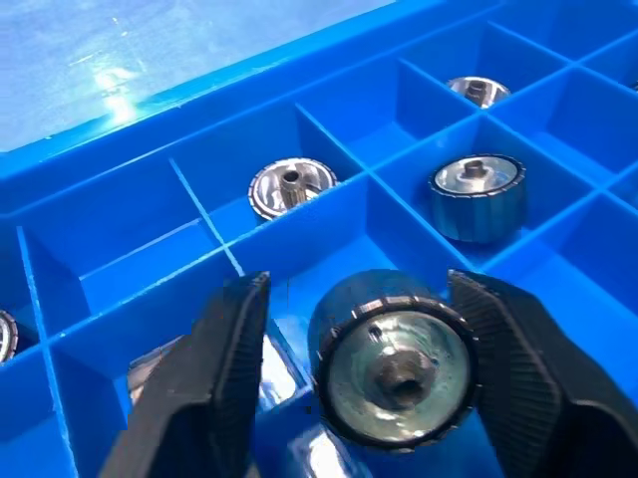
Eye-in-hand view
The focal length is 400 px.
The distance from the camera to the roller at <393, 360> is 3.1 inches.
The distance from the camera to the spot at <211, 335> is 2.8 inches.
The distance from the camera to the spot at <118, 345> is 4.8 inches.
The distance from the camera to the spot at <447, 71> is 7.5 inches.
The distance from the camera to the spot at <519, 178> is 5.4 inches.
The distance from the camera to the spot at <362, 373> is 3.2 inches.
